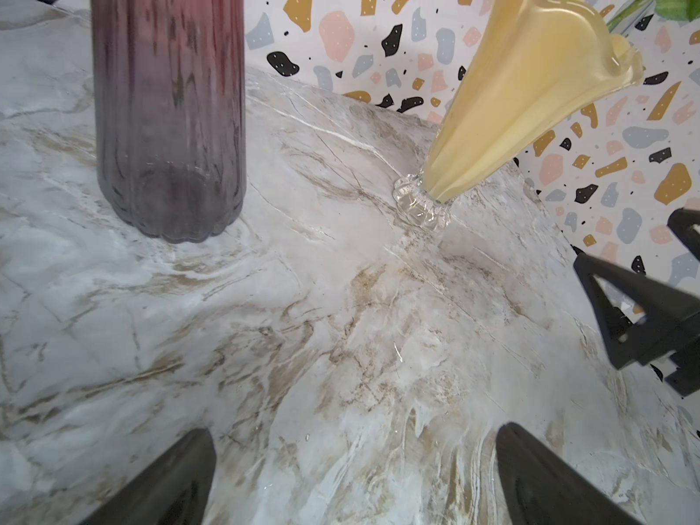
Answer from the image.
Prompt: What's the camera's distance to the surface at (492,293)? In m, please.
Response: around 0.389 meters

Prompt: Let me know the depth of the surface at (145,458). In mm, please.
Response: around 170 millimeters

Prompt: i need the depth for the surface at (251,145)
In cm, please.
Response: around 33.9 centimeters

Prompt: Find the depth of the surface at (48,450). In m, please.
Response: around 0.156 meters

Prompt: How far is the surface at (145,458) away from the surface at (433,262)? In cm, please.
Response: around 32.0 centimeters

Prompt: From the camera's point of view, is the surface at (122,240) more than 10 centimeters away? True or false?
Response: true

